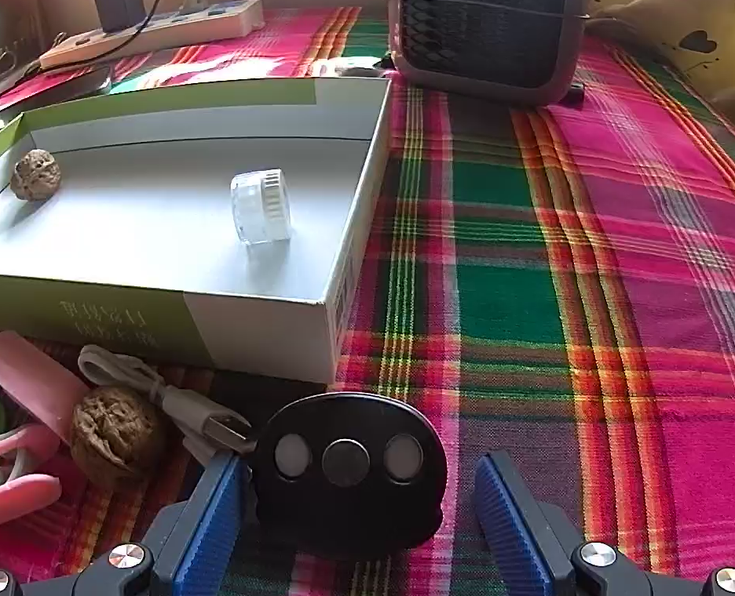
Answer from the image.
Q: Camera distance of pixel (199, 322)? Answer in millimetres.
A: 124 millimetres
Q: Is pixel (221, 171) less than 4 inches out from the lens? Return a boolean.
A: False
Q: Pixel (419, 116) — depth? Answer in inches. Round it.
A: 10 inches
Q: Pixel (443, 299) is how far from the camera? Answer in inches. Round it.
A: 6 inches
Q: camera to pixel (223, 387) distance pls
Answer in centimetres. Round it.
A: 14 centimetres
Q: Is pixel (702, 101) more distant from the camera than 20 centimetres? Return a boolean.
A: True
